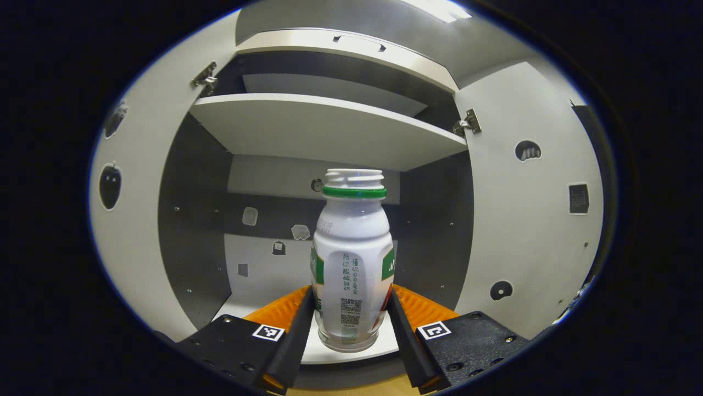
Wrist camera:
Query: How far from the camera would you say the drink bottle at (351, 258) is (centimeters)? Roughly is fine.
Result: 9
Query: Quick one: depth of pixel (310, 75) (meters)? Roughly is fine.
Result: 0.28
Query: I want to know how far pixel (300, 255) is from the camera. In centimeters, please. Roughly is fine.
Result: 41
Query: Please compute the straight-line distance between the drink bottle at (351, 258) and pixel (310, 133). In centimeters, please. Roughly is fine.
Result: 28
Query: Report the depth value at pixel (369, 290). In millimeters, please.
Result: 89
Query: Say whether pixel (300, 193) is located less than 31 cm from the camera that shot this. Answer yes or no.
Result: no
